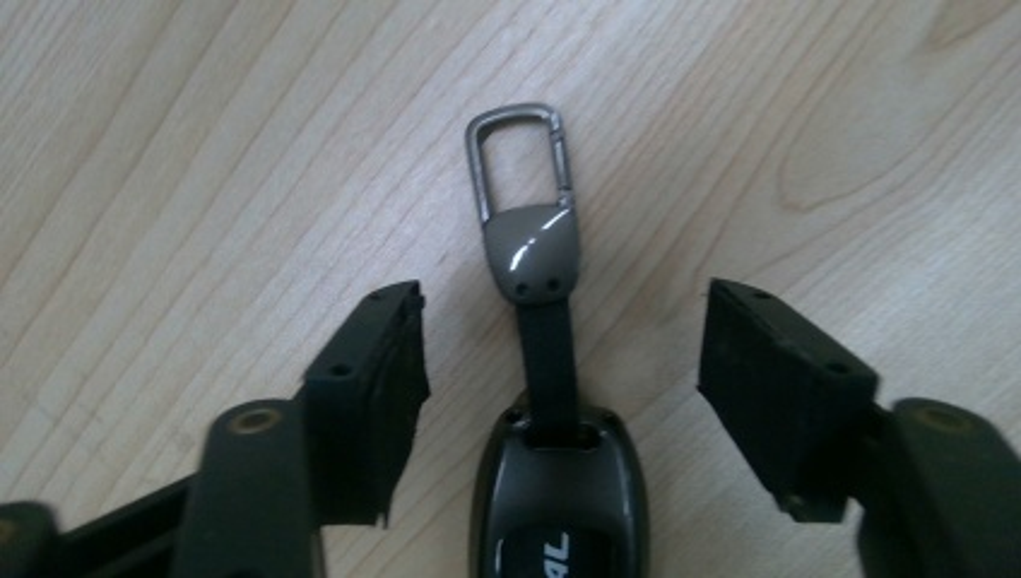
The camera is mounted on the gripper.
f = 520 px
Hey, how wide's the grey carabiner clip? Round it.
~2cm
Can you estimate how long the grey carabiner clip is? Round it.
~4cm
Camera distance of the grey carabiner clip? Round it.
~11cm
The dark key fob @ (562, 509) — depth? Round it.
~11cm
